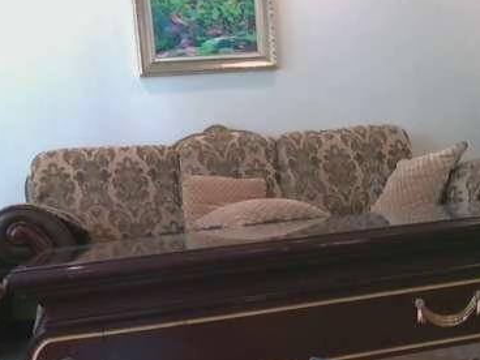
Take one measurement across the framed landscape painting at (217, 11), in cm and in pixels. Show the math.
Actual span ≈ 80.2 cm
Edges: (135, 16), (273, 8)
Span in the image = sqrt((273 - 135)^2 + (16 - 8)^2) = 138 px
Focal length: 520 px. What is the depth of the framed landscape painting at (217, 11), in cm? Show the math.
Distance = focal length * actual span / span in the image = 520 * 80.2 / 138 = 302.2 cm
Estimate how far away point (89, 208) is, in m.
2.511
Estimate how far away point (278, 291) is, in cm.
77.5
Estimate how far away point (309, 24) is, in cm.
300.8
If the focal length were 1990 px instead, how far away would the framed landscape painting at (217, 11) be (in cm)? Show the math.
Distance = focal length * actual span / span in the image = 1990 * 80.2 / 138 = 1156.5 cm
